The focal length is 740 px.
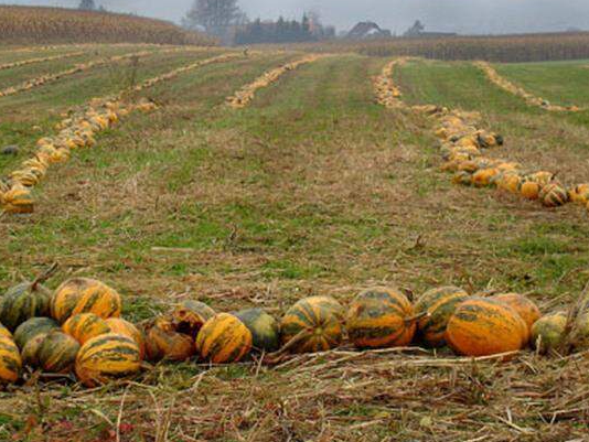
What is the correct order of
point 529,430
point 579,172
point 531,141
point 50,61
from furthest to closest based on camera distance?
point 50,61 > point 531,141 > point 579,172 > point 529,430

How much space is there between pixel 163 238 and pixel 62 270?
4.79ft

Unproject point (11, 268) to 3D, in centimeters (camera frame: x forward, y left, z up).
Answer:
(700, 267, -45)

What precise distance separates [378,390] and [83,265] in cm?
405

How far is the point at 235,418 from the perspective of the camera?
12.4ft

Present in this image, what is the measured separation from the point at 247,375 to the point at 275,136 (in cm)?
1188

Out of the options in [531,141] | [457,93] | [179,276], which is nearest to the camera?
[179,276]

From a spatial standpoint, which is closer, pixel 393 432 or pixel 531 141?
pixel 393 432

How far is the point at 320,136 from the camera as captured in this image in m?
16.0

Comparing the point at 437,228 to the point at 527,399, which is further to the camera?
the point at 437,228

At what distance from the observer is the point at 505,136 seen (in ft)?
53.4

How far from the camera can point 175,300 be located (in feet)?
19.7

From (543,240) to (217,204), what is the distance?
4.06 meters

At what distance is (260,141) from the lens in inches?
589

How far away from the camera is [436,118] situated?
18979 mm

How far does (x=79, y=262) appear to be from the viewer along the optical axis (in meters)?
7.23

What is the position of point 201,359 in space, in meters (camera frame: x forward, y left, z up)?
(4.74, 0.60, -0.89)

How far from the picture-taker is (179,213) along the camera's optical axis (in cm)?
916

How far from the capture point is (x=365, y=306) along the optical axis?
479 cm

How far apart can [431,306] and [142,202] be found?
18.5ft

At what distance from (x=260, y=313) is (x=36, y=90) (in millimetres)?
23776

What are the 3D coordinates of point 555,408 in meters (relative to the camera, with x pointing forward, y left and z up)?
(3.78, -1.34, -0.97)

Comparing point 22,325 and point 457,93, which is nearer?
point 22,325
